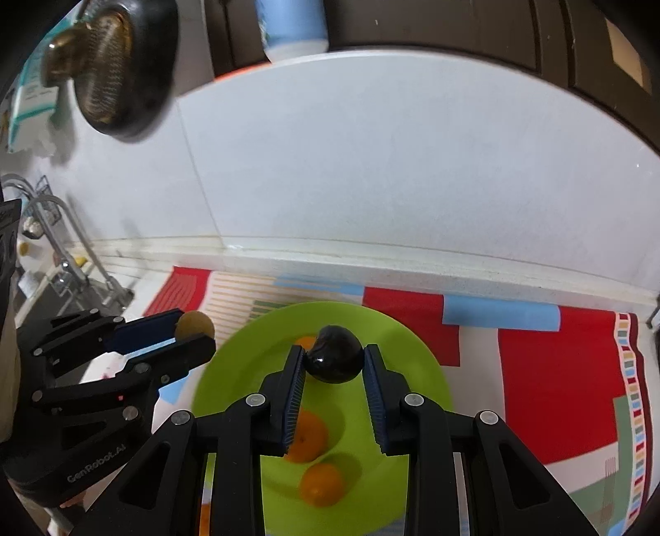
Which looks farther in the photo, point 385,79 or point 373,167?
point 373,167

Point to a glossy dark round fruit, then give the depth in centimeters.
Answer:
(334, 359), 10.9 centimeters

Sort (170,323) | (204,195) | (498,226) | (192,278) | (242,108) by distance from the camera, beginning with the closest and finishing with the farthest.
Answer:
(170,323) < (242,108) < (498,226) < (204,195) < (192,278)

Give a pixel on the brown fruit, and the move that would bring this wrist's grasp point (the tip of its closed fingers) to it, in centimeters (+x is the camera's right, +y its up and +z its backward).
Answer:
(195, 324), offset (-8.5, 1.2, -0.7)

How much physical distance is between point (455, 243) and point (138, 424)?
27.1cm

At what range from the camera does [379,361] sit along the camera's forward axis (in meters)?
0.103

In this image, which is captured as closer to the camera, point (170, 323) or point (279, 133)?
point (170, 323)

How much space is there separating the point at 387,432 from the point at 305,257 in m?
0.229

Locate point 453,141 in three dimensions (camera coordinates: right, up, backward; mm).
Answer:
(95, 113, -162)

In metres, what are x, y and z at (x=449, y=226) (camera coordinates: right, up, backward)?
(0.109, 0.054, -0.218)

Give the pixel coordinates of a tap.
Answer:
[62,255]

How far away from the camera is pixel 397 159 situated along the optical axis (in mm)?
188

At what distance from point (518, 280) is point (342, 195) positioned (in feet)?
0.673

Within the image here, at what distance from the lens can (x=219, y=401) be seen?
192mm

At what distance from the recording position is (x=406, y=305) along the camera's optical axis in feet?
0.830

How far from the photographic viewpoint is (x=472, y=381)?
19.7 cm

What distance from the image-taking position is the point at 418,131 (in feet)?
0.545

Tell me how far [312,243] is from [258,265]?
7.5 centimetres

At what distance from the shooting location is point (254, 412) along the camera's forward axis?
0.072m

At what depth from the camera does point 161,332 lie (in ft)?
0.424
